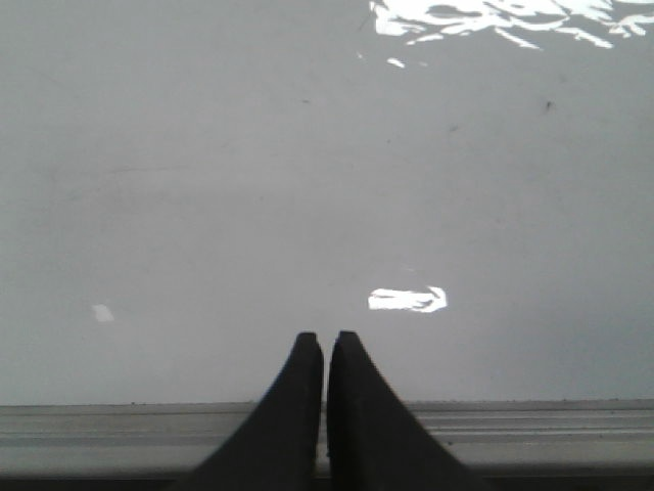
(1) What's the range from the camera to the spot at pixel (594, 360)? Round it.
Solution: 16 cm
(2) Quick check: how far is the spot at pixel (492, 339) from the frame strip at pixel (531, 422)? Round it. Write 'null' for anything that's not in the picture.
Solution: 3 cm
